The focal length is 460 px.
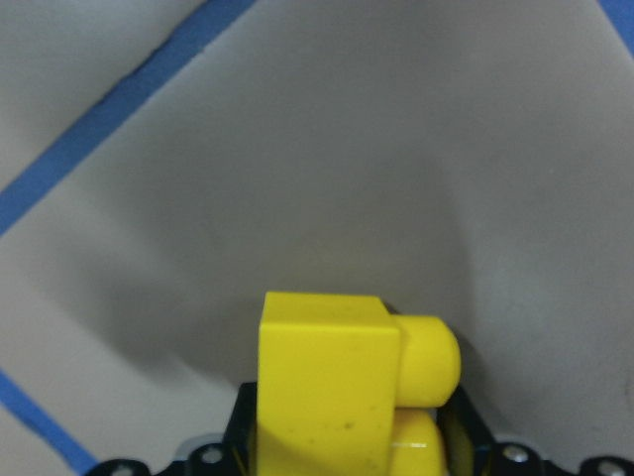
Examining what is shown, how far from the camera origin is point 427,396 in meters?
0.133

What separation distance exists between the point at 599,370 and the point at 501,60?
11.6cm

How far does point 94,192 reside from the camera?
0.150 m

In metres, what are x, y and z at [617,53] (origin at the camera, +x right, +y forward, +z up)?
(0.097, 0.148, 0.061)

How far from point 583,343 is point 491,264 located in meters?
0.046

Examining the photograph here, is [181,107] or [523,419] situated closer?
[181,107]

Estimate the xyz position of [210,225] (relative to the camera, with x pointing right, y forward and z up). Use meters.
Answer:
(-0.036, 0.154, 0.005)

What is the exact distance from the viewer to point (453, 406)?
139 mm

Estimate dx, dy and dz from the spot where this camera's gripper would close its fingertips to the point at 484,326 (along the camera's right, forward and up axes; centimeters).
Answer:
(4.6, 0.3, 2.7)

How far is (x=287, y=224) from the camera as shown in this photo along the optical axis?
155 millimetres

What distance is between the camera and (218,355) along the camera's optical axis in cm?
16.1

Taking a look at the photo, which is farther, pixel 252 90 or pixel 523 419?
pixel 523 419

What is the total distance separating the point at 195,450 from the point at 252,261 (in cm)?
6.4

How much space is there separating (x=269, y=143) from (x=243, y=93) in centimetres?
1.8

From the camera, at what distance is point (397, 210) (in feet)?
0.509

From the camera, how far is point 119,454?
16.6 cm

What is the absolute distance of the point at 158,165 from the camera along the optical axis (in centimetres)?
14.9

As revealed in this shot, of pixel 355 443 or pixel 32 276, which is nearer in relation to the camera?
pixel 355 443

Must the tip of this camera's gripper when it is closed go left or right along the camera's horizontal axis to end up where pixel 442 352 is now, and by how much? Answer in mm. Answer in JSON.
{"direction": "right", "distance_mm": 23}

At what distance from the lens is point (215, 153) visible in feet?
0.491

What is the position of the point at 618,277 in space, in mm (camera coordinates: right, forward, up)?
(106, 162, -13)

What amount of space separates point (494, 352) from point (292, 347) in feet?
0.268

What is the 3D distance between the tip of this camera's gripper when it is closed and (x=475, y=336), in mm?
49
